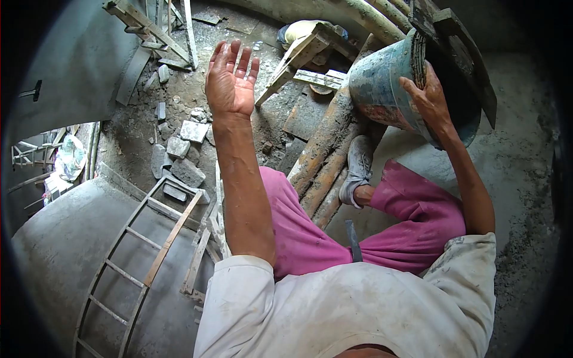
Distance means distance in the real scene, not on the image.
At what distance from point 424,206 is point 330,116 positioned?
0.44m

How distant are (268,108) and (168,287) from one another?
2199 mm

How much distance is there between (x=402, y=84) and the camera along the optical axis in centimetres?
26.1

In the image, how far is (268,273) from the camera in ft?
0.92

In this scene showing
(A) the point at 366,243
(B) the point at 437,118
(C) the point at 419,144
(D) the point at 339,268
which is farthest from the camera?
(C) the point at 419,144

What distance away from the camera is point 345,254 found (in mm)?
387

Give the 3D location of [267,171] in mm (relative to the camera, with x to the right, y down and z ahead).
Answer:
(-36, -22, 343)

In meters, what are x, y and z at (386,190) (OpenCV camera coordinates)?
(0.276, 0.021, 0.454)

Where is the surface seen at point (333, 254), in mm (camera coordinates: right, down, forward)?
(105, 159, 376)

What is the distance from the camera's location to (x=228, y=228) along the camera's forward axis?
28.7cm

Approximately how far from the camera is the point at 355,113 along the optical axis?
60.0 cm

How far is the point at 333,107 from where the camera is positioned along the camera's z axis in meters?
0.60

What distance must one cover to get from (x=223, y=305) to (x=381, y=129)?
0.75 m

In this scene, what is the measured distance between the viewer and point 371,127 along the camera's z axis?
0.65 meters

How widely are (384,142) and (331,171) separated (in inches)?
27.86

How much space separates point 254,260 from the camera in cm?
27.6

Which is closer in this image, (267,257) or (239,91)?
(239,91)

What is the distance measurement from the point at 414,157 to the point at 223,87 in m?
0.99

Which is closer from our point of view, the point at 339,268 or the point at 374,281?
the point at 374,281

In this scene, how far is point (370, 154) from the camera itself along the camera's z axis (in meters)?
0.62

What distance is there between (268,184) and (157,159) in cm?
210.4

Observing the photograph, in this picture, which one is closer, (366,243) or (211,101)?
(211,101)

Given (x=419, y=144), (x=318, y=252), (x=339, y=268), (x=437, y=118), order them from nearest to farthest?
(x=437, y=118) < (x=339, y=268) < (x=318, y=252) < (x=419, y=144)
